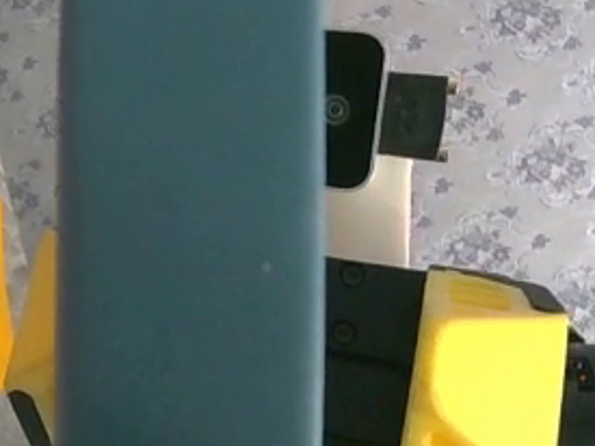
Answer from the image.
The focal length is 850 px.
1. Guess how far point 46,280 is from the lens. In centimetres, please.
The depth is 16.0cm.
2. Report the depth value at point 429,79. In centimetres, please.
It's about 22.8cm away.
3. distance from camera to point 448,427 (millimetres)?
139mm from the camera.
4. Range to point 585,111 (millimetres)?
It's roughly 685mm from the lens.
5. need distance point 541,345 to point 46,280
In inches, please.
~3.6in
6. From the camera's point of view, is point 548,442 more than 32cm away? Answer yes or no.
no
